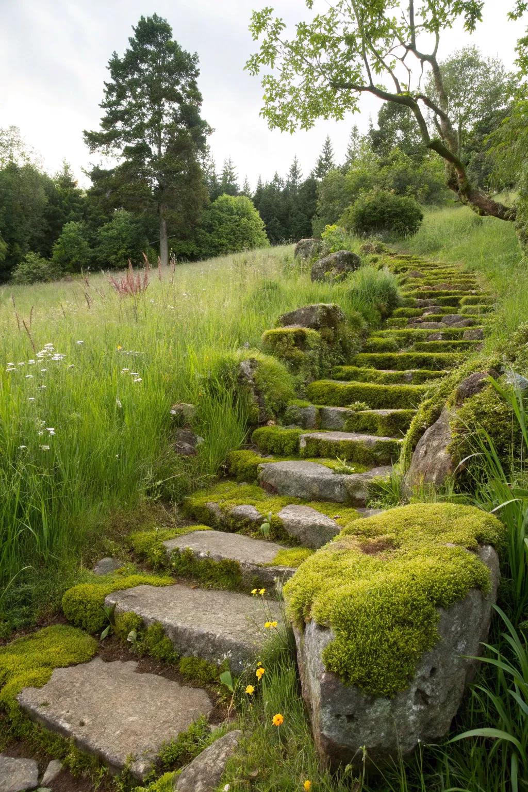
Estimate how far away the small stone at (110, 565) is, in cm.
263.1
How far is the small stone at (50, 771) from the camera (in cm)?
160.5
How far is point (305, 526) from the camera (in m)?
2.732
